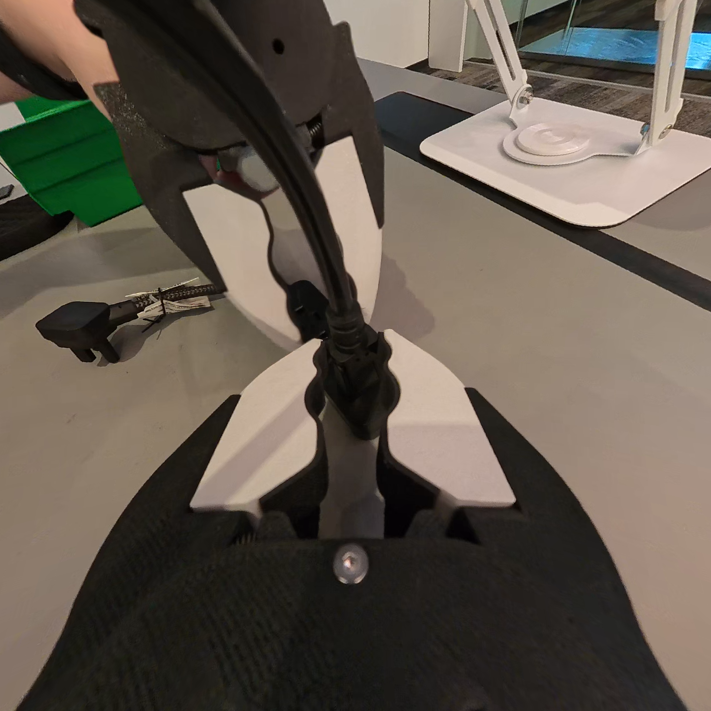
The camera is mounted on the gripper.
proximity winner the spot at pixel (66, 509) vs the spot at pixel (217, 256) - The spot at pixel (217, 256)
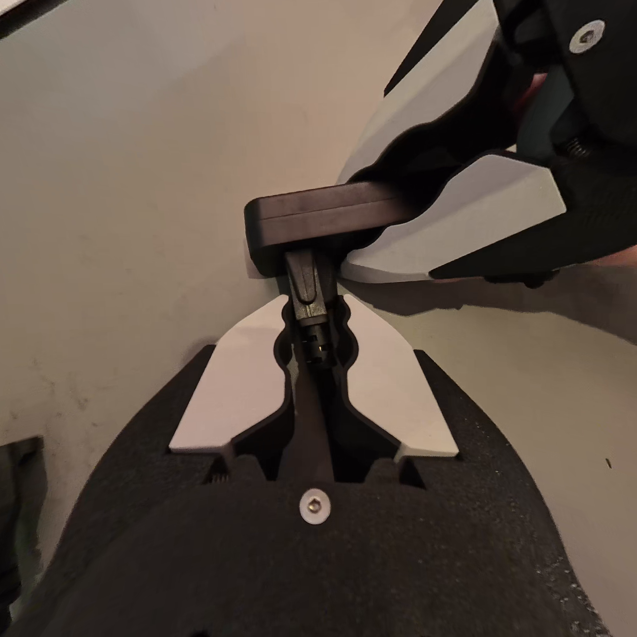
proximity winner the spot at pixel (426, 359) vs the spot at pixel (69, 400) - The spot at pixel (426, 359)
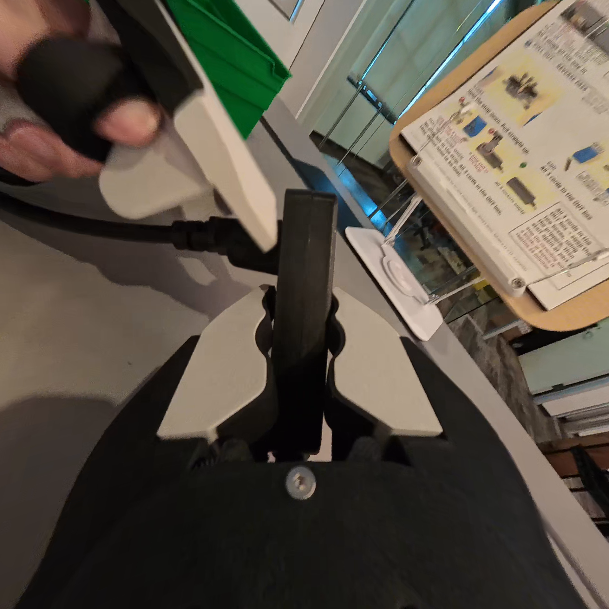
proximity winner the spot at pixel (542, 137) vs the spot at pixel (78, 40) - The spot at pixel (78, 40)
